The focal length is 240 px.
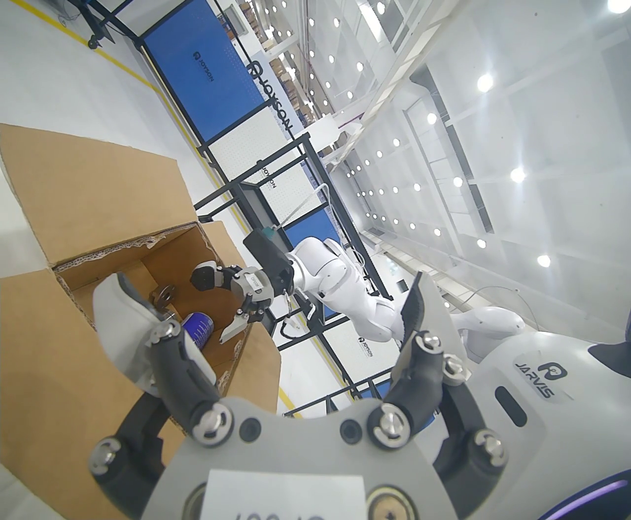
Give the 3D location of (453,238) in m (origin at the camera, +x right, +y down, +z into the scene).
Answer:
(3.783, -0.638, 5.787)

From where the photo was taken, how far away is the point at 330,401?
1.63 meters

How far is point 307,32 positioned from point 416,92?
9.256ft

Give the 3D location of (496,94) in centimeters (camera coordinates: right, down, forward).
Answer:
(323.6, -281.3, 362.8)

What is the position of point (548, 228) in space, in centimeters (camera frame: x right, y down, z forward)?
(437.9, -63.8, 391.0)

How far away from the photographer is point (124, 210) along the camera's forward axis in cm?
27.7

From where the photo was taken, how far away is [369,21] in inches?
151.11

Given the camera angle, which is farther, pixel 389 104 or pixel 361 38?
pixel 389 104

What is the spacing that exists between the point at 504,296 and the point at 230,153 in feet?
20.31

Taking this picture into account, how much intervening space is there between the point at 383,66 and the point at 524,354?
575.0 cm

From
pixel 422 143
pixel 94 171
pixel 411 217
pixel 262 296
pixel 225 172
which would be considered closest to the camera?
pixel 94 171

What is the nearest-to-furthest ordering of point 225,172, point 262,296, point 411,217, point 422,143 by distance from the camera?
point 262,296
point 225,172
point 422,143
point 411,217

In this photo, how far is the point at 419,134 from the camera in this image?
513.8 cm

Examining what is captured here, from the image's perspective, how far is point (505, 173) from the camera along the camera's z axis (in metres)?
4.17

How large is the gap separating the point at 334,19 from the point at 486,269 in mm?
6365

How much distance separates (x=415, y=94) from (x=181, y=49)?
14.504 feet

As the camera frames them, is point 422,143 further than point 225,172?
Yes

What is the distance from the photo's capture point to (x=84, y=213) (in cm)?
22.2

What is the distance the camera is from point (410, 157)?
223.25 inches

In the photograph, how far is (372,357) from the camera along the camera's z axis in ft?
10.72

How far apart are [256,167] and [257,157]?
84.44 inches

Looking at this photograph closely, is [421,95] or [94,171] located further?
[421,95]

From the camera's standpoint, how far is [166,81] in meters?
2.71
